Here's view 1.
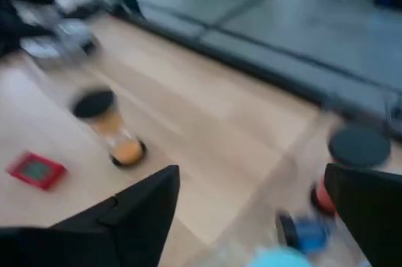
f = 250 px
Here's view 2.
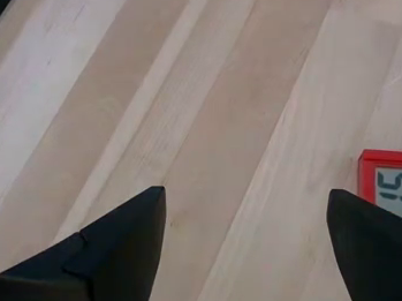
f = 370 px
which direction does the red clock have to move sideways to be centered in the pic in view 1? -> right
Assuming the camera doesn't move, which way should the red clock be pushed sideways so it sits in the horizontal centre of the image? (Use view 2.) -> left
